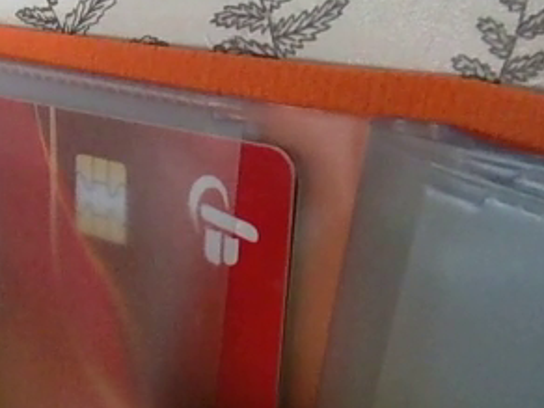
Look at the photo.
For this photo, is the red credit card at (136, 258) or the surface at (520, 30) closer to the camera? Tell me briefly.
Going with the surface at (520, 30).
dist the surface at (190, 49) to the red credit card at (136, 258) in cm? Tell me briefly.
Somewhere around 2.7 centimeters.
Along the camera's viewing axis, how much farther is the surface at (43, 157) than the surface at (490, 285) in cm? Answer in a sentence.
That's about 2.0 centimeters.
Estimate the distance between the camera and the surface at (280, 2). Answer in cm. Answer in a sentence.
The camera is 8.3 centimeters from the surface at (280, 2).
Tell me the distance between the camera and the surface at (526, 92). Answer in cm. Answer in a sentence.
I'd say 7.2 centimeters.
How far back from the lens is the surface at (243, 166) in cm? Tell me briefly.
8.3 centimeters or so.
